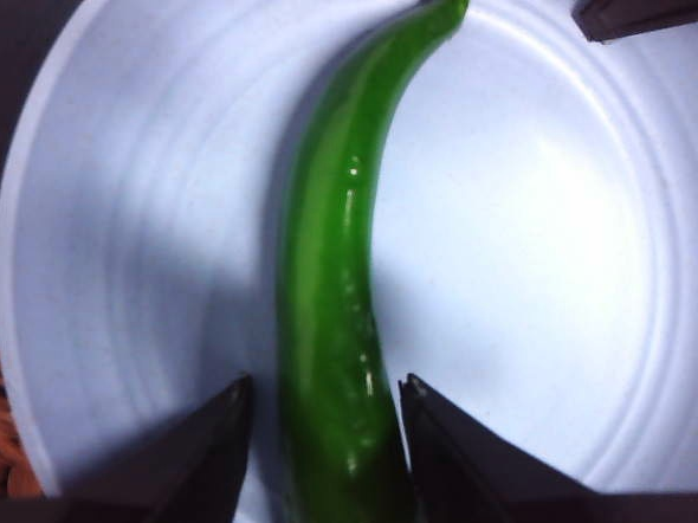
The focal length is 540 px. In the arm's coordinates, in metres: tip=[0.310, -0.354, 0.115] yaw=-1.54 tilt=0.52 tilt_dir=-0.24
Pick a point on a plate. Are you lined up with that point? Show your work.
Plate: pixel (532, 237)
Where the gripper would land: (328, 393)
Offset right in the image ≈ 0.066 m
Offset up in the image ≈ 0.046 m
Image right, in the arm's axes = (cos(yaw), sin(yaw)) = (cos(-1.54), sin(-1.54)) = (0.031, -1.000)
Image up, in the arm's axes = (-sin(yaw), cos(yaw)) = (1.000, 0.031)
Move = offset right * image right + offset up * image up = 0.066 * (0.031, -1.000) + 0.046 * (1.000, 0.031) = (0.048, -0.065) m
New position = tip + move = (0.310, -0.354) + (0.048, -0.065) = (0.358, -0.419) m
Length of the move = sqrt(0.048^2 + (-0.065)^2) = 0.081 m
Lined up (within 0.02 m)? 0.081 >= 0.02, so no
